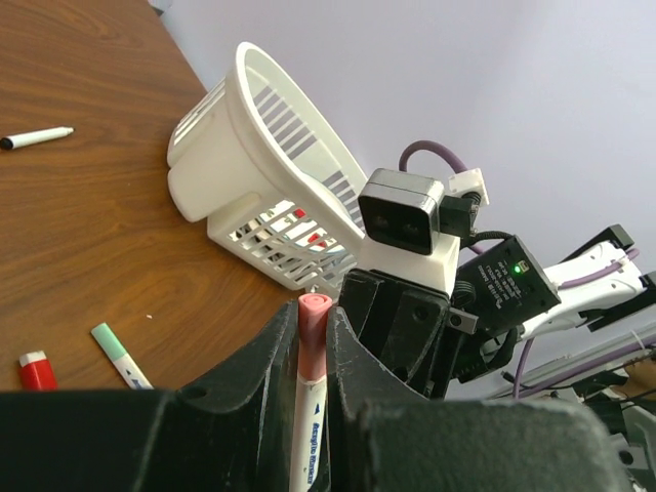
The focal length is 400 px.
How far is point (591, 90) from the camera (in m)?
0.656
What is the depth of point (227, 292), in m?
0.486
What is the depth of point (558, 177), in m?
0.699
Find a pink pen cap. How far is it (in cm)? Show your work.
Location: (315, 306)
Edge pixels: (315, 293), (315, 380)
Size in the image = 380 - 293 = 87 px
True size ≈ 3.2 cm
Distance from the camera = focal length * true size / size in the image = 400 * 3.2 / 87 = 14.7 cm
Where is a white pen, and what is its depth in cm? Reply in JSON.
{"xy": [18, 140], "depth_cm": 33.5}
